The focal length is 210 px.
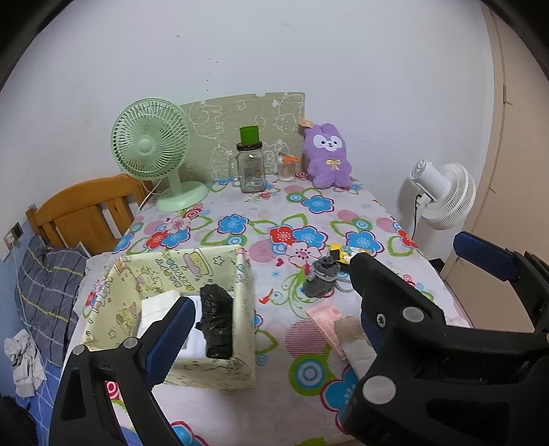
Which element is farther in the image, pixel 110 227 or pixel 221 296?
pixel 110 227

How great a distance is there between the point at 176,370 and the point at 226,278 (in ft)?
0.499

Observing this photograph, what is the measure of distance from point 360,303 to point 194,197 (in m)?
0.509

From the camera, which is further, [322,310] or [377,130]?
[377,130]

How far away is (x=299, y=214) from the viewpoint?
19.40 inches

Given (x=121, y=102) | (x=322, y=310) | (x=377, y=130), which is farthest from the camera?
(x=377, y=130)

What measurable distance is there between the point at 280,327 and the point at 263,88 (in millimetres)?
641

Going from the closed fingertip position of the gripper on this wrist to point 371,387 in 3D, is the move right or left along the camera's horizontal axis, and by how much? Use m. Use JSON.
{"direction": "right", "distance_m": 0.020}

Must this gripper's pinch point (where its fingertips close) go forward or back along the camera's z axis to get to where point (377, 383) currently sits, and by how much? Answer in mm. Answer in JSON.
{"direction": "back", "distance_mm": 97}

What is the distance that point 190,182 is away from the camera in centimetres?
64.5

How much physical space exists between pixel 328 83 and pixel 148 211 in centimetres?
69.8

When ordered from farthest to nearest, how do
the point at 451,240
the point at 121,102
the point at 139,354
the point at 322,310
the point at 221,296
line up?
the point at 451,240 → the point at 121,102 → the point at 322,310 → the point at 221,296 → the point at 139,354

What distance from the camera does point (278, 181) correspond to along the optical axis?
2.150 feet

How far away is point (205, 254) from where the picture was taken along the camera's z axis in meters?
0.259

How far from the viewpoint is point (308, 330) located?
0.267 meters

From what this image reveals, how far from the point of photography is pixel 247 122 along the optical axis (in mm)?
593

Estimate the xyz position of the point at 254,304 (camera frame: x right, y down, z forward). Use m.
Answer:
(-0.033, 0.096, 0.306)

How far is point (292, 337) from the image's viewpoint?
26.0cm

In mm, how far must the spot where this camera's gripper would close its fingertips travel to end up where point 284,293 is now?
195

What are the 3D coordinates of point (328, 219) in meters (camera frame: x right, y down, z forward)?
(0.117, -0.046, 0.469)

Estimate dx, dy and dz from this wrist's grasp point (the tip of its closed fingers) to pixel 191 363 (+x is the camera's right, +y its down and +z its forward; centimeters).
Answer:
(-7.0, 6.8, 1.2)

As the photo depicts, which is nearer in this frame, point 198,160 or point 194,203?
point 194,203

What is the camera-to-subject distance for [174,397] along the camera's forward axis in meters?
0.186

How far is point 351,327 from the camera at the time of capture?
0.781 ft

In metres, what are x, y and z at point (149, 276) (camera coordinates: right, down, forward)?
(-0.189, 0.053, 0.270)

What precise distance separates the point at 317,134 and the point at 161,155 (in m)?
0.447

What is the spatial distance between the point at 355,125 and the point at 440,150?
476 mm
